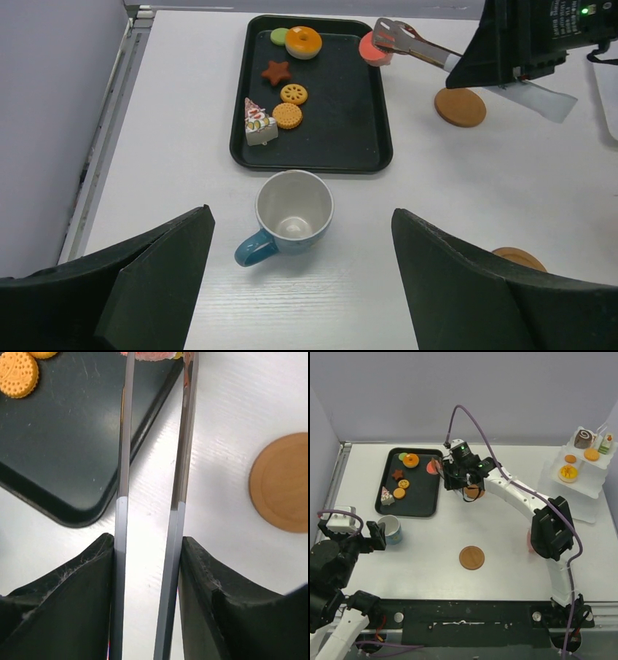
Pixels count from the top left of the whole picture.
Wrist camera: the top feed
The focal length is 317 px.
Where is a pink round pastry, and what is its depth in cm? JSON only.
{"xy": [370, 51], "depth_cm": 48.8}
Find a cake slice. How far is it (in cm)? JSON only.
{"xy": [258, 124], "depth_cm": 45.8}
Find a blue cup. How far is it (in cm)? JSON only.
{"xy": [295, 213], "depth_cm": 41.1}
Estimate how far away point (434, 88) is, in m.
0.57
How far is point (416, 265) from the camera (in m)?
0.12
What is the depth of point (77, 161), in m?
0.48
